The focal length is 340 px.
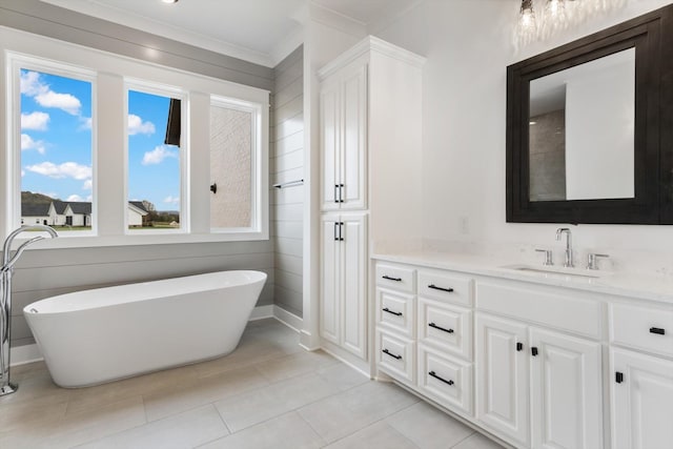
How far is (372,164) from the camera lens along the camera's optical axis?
2449 mm

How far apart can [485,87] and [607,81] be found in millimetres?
706

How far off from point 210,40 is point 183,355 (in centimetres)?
303

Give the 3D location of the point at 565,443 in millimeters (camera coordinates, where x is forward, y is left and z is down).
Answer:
(1435, -968, 926)

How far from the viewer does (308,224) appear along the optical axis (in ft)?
9.85

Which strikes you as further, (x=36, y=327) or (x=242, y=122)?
(x=242, y=122)

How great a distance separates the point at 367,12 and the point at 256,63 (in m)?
1.42

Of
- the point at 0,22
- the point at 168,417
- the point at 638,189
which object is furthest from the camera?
the point at 0,22

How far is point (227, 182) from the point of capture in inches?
150

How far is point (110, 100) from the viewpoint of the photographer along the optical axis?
3.02 meters

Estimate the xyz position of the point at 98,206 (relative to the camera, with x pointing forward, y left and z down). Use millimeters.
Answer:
(2979, 2094, -157)

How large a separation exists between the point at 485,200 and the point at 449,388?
4.01 feet

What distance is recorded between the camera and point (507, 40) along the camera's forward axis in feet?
7.15

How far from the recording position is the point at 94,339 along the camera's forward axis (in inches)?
88.9

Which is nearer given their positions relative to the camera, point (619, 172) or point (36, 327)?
point (619, 172)

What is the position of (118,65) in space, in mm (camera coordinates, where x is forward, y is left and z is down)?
(3037, 1956, -1423)

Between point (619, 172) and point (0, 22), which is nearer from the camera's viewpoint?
point (619, 172)

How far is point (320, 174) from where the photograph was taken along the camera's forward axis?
2.99 meters

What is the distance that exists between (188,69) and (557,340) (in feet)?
12.3

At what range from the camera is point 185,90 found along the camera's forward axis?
3416 mm

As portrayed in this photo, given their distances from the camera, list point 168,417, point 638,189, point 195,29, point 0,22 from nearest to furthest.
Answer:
point 638,189
point 168,417
point 0,22
point 195,29

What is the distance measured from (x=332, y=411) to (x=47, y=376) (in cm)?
212

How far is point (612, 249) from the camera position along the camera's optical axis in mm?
1723
